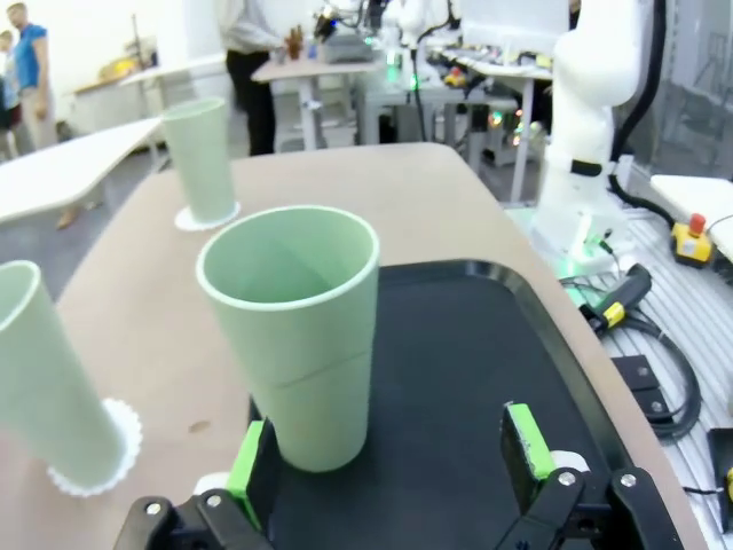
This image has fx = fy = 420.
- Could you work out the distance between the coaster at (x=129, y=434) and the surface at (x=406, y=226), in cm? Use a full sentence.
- The real-world distance between the coaster at (x=129, y=434) and the surface at (x=406, y=226) is approximately 38.8cm.
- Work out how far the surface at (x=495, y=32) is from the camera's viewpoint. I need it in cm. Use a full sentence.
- The surface at (x=495, y=32) has a depth from the camera of 177.9cm.
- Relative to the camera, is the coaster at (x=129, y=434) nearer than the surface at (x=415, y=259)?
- Yes
